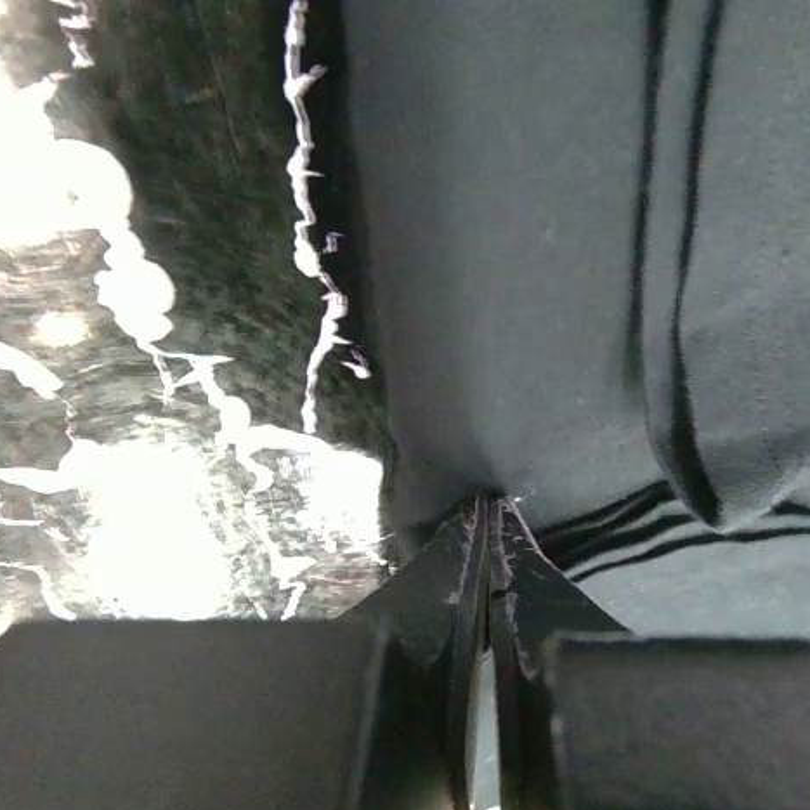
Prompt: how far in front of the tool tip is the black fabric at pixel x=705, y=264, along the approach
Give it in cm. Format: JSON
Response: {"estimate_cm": 1.4}

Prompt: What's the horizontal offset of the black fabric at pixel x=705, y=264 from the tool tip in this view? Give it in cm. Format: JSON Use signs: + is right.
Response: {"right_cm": 3.8}

